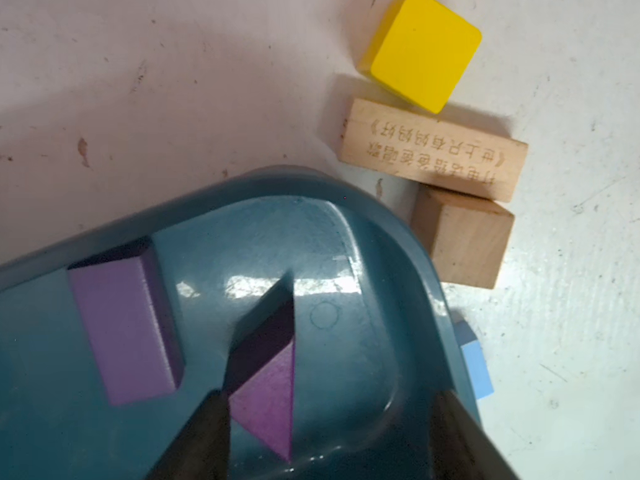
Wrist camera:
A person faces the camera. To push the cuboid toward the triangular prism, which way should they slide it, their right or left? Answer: left
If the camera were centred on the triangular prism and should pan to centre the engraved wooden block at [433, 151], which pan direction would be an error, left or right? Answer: left
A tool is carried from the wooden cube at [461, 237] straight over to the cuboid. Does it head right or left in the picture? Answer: left
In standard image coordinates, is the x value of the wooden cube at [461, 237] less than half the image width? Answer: no
